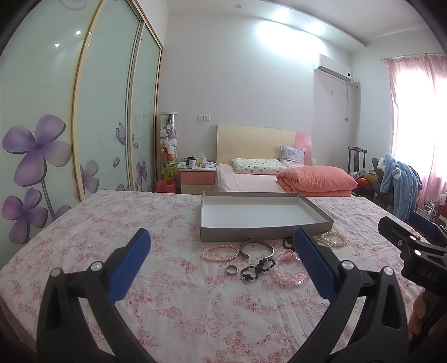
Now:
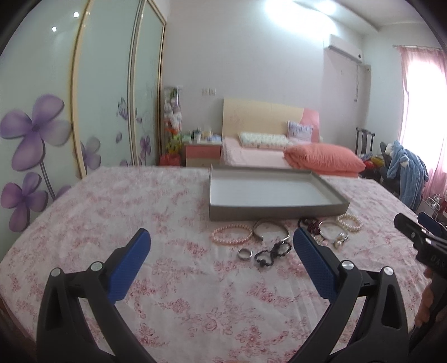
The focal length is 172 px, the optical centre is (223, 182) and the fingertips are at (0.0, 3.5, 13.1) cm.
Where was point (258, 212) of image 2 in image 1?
[246, 233]
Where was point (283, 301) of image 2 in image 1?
[266, 310]
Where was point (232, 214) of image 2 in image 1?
[221, 235]
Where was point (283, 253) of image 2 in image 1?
[267, 268]
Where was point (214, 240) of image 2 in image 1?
[204, 258]
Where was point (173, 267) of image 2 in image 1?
[167, 280]
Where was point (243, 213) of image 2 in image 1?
[231, 234]
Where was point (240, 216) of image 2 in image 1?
[229, 237]
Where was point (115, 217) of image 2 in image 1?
[115, 237]
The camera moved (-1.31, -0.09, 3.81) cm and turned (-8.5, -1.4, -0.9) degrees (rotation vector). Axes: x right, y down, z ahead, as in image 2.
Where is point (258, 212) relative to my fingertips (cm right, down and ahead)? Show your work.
In image 1: (246, 233)
Lens distortion: small
With the camera's turn undone = (246, 233) rotated by (8.5, 1.4, 0.9) degrees = (249, 207)
Parallax in x = 249 - 258 = -9 px, too small to triangulate
Depth ≈ 30.6 cm
Right of the camera ≈ 6.5 cm
Down from the camera ≈ 5.5 cm
Offset = (right, down, depth) - fingertips = (6.5, 5.5, 30.6) - (0.0, 3.5, 13.1) = (6.5, 2.0, 17.5) cm
Is that point where the fingertips would close? no
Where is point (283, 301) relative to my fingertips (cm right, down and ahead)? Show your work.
In image 1: (266, 310)
Lens distortion: too large to triangulate
Depth ≈ 16.5 cm
Right of the camera ≈ 7.6 cm
Down from the camera ≈ 14.8 cm
Offset = (right, down, depth) - fingertips = (7.6, 14.8, 16.5) - (0.0, 3.5, 13.1) = (7.6, 11.3, 3.4) cm
Is that point where the fingertips would close? no
